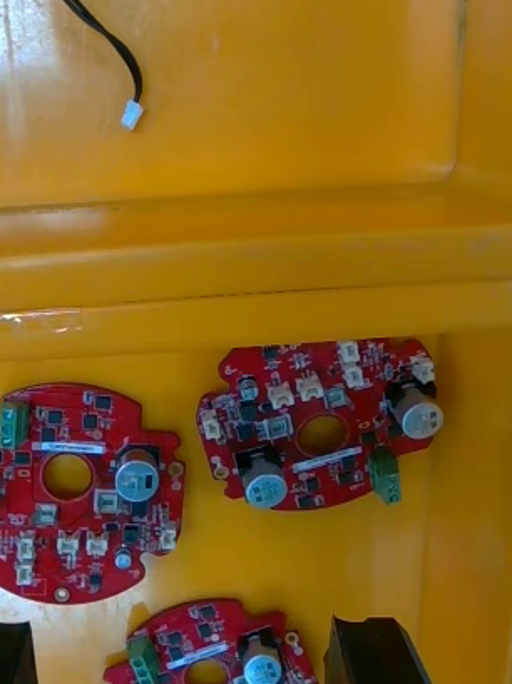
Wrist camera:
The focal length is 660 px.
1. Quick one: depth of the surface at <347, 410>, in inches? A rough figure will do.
roughly 10 in
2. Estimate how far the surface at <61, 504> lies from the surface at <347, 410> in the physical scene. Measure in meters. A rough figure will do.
roughly 0.12 m
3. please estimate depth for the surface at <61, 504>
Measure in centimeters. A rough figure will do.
roughly 25 cm
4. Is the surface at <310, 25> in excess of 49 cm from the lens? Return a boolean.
false
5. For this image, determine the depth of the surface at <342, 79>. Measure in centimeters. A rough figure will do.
roughly 23 cm
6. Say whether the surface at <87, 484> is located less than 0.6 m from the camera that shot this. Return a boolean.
true
